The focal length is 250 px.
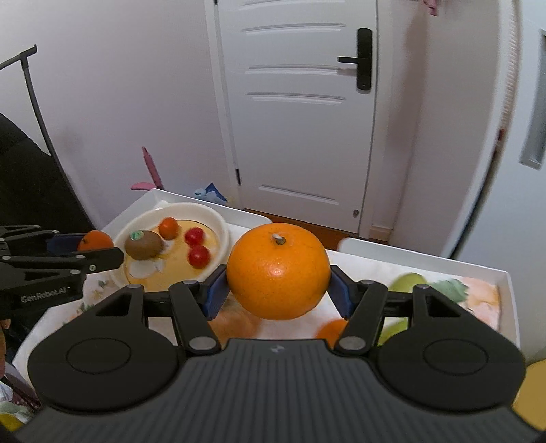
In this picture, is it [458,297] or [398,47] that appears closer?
[458,297]

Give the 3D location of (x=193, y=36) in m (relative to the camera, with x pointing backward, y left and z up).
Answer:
(-0.975, 0.397, 0.838)

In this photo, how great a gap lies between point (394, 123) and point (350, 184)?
0.404m

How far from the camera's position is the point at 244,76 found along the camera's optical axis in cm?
115.1

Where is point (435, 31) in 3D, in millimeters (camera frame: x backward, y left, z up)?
(-485, -460, 513)

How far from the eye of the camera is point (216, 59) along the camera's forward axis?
1.127 metres

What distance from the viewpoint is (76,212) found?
570 mm

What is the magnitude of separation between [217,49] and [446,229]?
1.266m

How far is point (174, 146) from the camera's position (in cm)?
109.3

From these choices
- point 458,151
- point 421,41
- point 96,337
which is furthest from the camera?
point 421,41

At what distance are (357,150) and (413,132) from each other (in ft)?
0.941

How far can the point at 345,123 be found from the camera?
1095 millimetres

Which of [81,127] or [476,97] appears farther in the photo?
[81,127]

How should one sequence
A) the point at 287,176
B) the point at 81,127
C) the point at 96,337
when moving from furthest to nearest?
the point at 287,176
the point at 81,127
the point at 96,337

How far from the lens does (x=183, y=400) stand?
3.6 centimetres

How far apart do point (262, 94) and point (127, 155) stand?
704 millimetres

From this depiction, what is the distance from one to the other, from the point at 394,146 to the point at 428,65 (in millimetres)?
450

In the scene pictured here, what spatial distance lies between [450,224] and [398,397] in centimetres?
42.2

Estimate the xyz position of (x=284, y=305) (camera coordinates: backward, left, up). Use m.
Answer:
(-0.113, -0.004, -0.045)

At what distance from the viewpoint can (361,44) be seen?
0.834 meters

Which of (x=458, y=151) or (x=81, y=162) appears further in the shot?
(x=81, y=162)

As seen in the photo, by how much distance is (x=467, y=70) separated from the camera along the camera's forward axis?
0.290 metres

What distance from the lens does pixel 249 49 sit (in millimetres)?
1054
